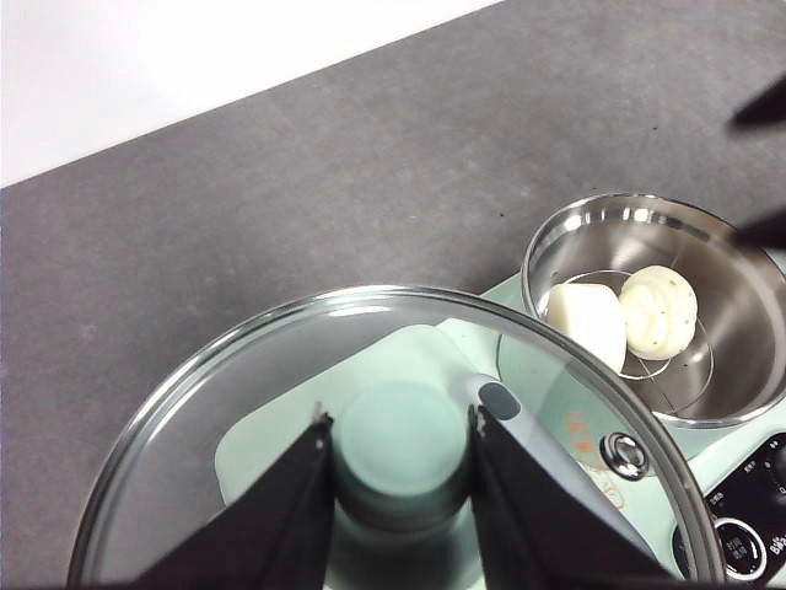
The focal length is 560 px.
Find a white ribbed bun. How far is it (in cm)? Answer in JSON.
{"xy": [660, 311], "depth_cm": 34.4}
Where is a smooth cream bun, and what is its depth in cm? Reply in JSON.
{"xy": [587, 318], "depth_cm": 33.8}
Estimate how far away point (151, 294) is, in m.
0.471
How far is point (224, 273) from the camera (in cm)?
48.7
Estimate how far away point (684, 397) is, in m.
0.373
